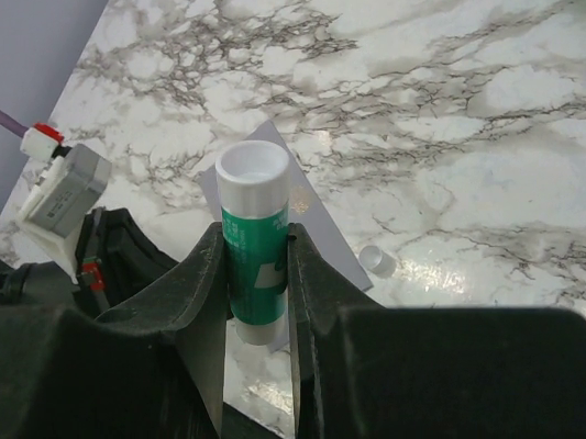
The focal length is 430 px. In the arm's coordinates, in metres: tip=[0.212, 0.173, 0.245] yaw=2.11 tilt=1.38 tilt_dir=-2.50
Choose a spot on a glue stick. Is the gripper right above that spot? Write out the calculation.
Glue stick: pixel (254, 167)
Going straight down, the gripper lands at: (421, 325)
Error right in the picture ≈ 0.020 m, after correcting for the viewing angle (in raw pixels, the point is left of the landing spot)
Error up in the picture ≈ 0.003 m
Picture right, in the arm's axes = (cos(yaw), sin(yaw)) = (cos(2.11), sin(2.11)) = (-0.513, 0.858)
Picture up, in the arm's axes = (-sin(yaw), cos(yaw)) = (-0.858, -0.513)
Move = error right × picture right + error up × picture up = 0.020 × (-0.513, 0.858) + 0.003 × (-0.858, -0.513) = (-0.013, 0.016) m
New position = tip + move = (0.212, 0.173) + (-0.013, 0.016) = (0.199, 0.189) m
Distance to move = √((-0.013)² + 0.016²) = 0.021 m
Lined up (within 0.02 m)? 0.021 ≥ 0.02, so no
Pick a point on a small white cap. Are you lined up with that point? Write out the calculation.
Small white cap: pixel (374, 258)
Going straight down, the gripper lands at: (421, 325)
Error right in the picture ≈ -0.029 m
Error up in the picture ≈ 0.056 m
Picture right, in the arm's axes = (cos(yaw), sin(yaw)) = (cos(2.11), sin(2.11)) = (-0.513, 0.858)
Picture up, in the arm's axes = (-sin(yaw), cos(yaw)) = (-0.858, -0.513)
Move = error right × picture right + error up × picture up = -0.029 × (-0.513, 0.858) + 0.056 × (-0.858, -0.513) = (-0.033, -0.054) m
New position = tip + move = (0.212, 0.173) + (-0.033, -0.054) = (0.179, 0.119) m
Distance to move = √((-0.033)² + (-0.054)²) = 0.063 m
Lined up (within 0.02 m)? 0.063 ≥ 0.02, so no
